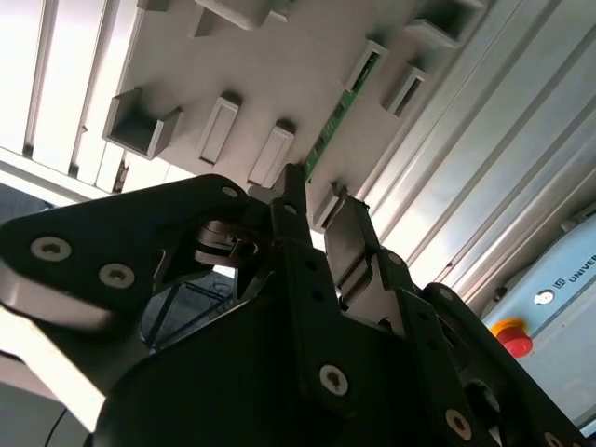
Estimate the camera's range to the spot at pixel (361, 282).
The spot at pixel (361, 282) sits about 12.3cm away.
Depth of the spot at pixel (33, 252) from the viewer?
About 6.6cm.
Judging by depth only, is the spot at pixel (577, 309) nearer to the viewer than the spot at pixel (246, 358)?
No.
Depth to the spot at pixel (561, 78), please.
The depth is 27.8cm.
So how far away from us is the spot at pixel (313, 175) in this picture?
31.4cm, roughly.
